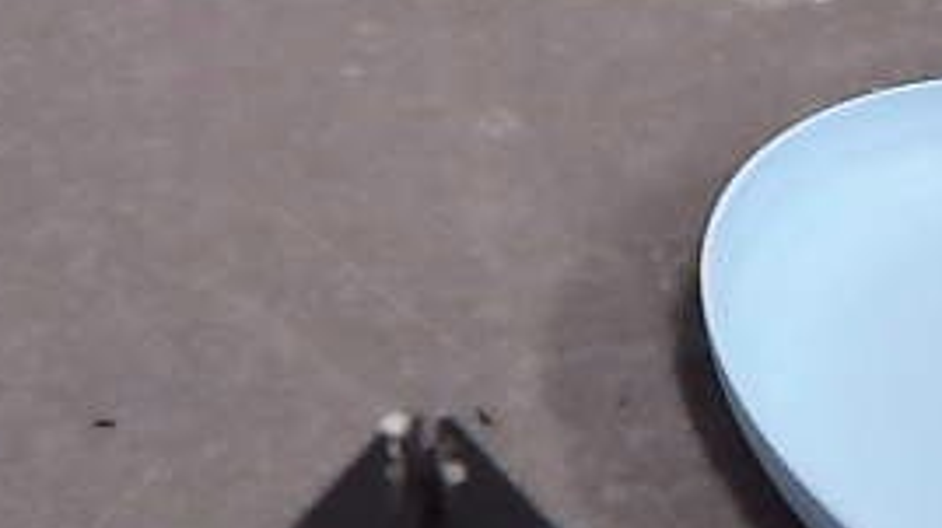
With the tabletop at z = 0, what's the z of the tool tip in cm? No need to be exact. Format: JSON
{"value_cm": 12}
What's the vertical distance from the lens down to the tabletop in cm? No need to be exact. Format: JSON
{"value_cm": 21}
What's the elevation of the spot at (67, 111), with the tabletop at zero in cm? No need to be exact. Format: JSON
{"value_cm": 0}
